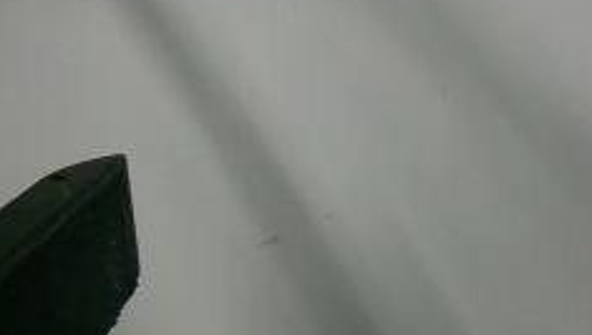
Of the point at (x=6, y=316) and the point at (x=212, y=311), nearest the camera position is the point at (x=6, y=316).
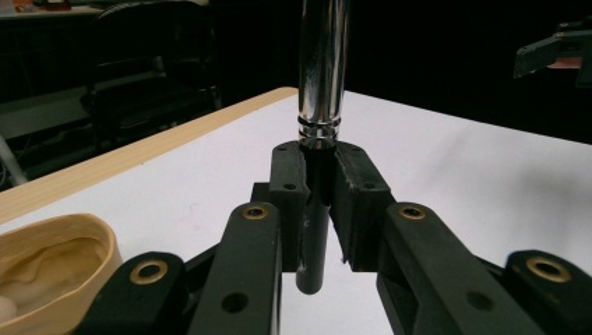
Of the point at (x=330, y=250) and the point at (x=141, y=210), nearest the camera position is the point at (x=330, y=250).
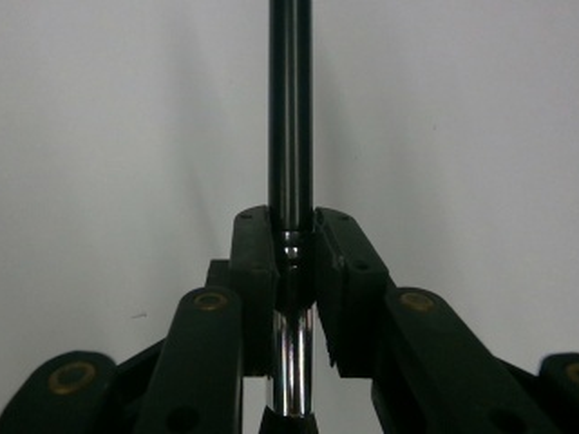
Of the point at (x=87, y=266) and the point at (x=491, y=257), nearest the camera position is the point at (x=87, y=266).
